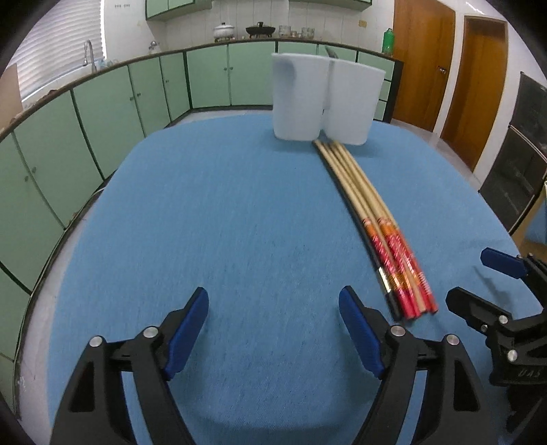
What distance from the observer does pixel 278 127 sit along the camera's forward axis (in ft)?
0.850

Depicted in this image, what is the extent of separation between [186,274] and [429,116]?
10.322 feet

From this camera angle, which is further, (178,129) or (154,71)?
(154,71)

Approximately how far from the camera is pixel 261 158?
0.779 feet

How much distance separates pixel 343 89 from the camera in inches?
8.21

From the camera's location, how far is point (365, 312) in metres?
0.087

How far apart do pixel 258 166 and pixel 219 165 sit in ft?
0.149

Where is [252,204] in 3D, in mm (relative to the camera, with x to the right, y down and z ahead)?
(-19, -25, 185)

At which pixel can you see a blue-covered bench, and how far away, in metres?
[212, 219], 0.173 metres

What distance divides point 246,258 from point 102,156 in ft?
4.636

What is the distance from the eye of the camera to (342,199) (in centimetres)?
19.3

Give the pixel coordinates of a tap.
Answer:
[92,60]

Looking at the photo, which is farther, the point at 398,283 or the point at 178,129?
the point at 178,129

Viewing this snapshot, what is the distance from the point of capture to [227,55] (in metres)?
1.418

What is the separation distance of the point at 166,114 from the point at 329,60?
186.2 centimetres

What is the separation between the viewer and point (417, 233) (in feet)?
0.548

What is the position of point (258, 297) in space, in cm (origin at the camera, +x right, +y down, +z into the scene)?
(-0.9, 4.2, 13.0)

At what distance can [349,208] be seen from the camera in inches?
7.28

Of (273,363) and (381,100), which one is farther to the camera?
(381,100)
